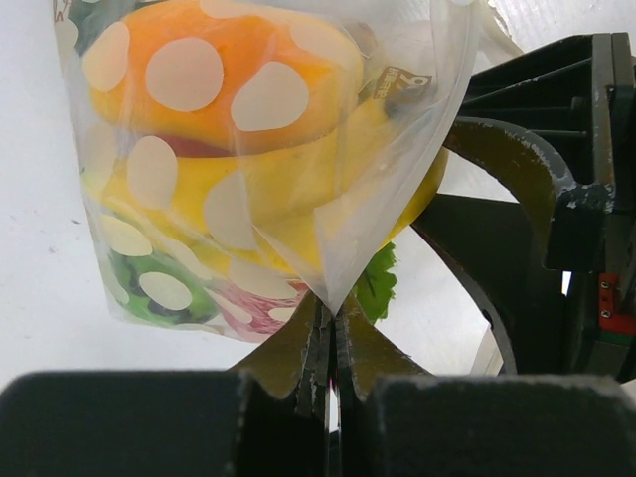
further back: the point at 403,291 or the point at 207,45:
point at 403,291
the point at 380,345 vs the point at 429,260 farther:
point at 429,260
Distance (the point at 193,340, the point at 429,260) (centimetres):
20.7
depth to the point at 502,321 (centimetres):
15.1
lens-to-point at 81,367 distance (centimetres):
38.7
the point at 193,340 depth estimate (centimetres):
36.5
